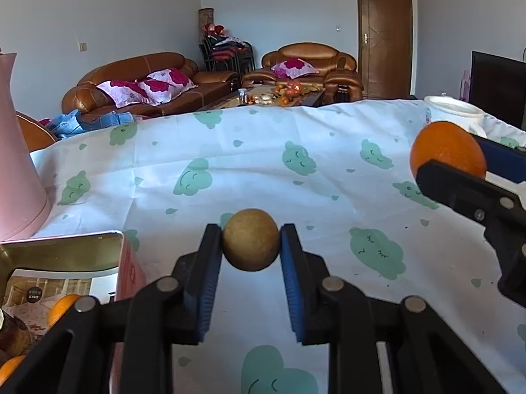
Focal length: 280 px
Suppose the fingers open to 9 mm. Is the small round brown fruit @ column 251, row 237 too wide to slip between them?
(A) No
(B) Yes
(B) Yes
which way would the orange @ column 443, row 142 have to go, left or right, to be in the middle of the frame horizontally?
(A) right
(B) left
(B) left
Which side of the image should the pink kettle move toward to become horizontally centred?
(A) right
(B) left
(A) right
Which horizontal direction in the frame leads the pink kettle to the small round brown fruit @ column 251, row 237?
(A) right
(B) left
(A) right
To get to the orange @ column 443, row 142, what vertical direction in the photo does the small round brown fruit @ column 251, row 237 need to move in?
(A) down
(B) up
(B) up
